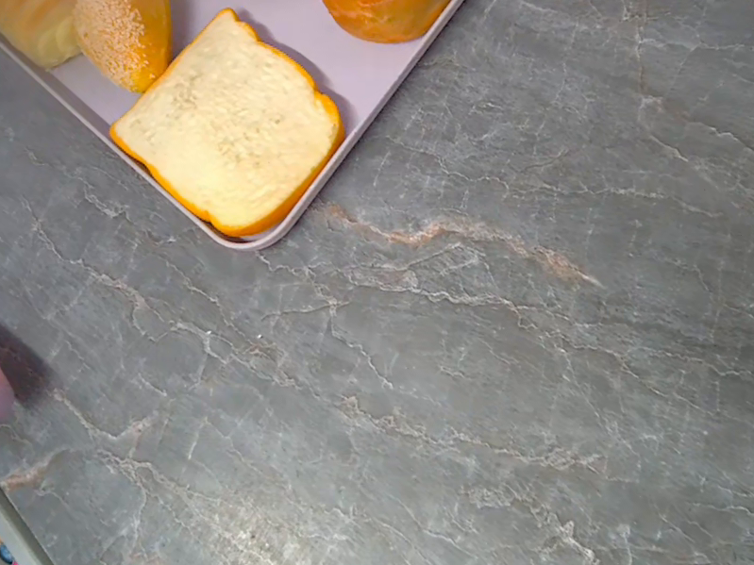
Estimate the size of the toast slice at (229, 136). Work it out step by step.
True size: about 10.7 cm
Edges: (174, 196), (296, 64)
Size in the image = sqrt((296 - 174)^2 + (196 - 64)^2) = 180 px
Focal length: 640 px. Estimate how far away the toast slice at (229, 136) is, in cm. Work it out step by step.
Distance from the camera = focal length * true size / size in the image = 640 * 10.7 / 180 = 38.0 cm
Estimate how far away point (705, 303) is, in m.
0.315
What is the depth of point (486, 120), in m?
0.375
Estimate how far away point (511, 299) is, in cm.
34.0
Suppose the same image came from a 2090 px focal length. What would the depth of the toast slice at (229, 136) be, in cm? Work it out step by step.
Distance from the camera = focal length * true size / size in the image = 2090 * 10.7 / 180 = 124.2 cm
